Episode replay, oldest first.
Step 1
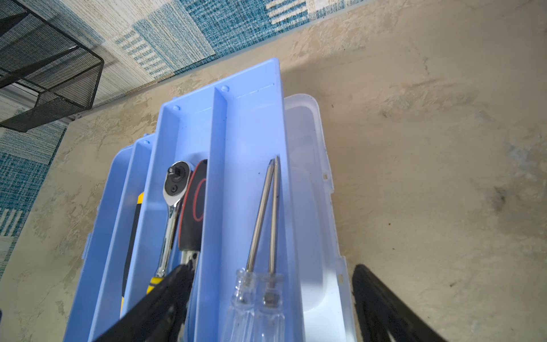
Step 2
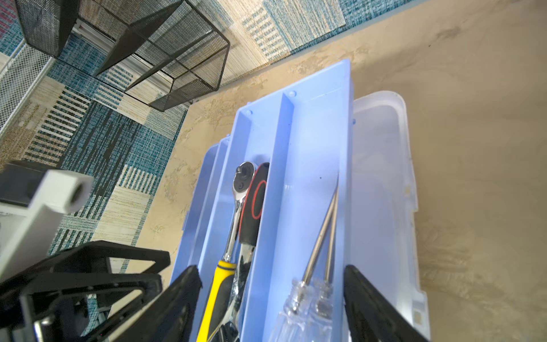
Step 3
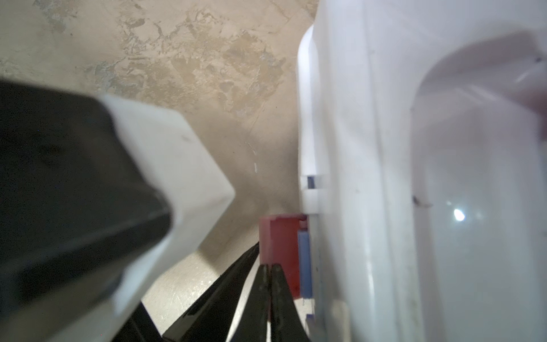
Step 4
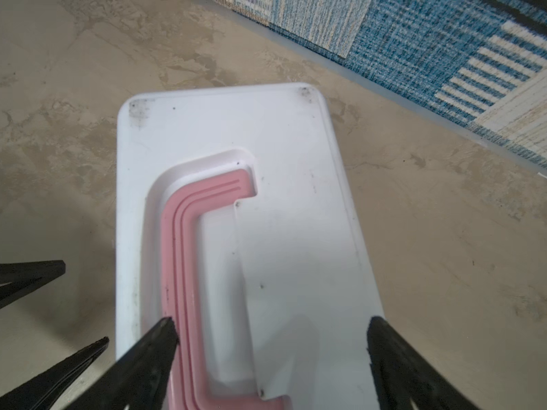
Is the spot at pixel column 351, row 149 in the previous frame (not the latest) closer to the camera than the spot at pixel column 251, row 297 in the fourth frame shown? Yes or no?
yes
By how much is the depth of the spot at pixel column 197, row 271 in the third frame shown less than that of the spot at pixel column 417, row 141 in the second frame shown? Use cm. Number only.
4.0
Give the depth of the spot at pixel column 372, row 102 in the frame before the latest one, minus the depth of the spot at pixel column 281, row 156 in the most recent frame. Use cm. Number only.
-8.2
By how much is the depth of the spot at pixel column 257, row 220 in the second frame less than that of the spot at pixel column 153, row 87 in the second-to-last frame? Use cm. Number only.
5.6
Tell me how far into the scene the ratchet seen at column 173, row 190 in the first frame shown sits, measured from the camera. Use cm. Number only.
15.5
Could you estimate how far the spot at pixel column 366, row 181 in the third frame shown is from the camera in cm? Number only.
6.1
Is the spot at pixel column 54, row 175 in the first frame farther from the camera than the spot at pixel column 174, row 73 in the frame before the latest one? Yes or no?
yes
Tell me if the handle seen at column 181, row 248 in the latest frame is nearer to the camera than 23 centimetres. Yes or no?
yes
